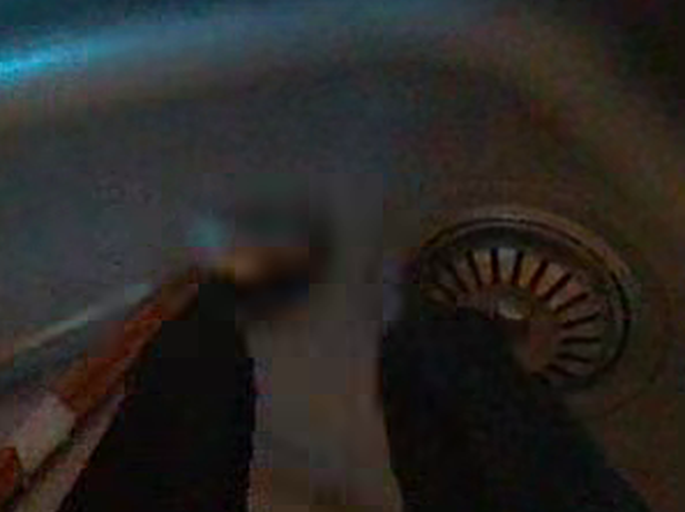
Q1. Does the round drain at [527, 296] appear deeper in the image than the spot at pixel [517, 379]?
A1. Yes.

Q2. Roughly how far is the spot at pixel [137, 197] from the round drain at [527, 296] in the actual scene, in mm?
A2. I get 153 mm.

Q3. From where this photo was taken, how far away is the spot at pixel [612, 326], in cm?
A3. Close to 35.7 cm.

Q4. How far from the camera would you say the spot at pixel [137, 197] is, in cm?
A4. Around 36.0 cm.

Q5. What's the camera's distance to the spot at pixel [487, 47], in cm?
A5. I'd say 41.9 cm.

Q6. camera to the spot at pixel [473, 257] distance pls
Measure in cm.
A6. Looks like 36.9 cm.

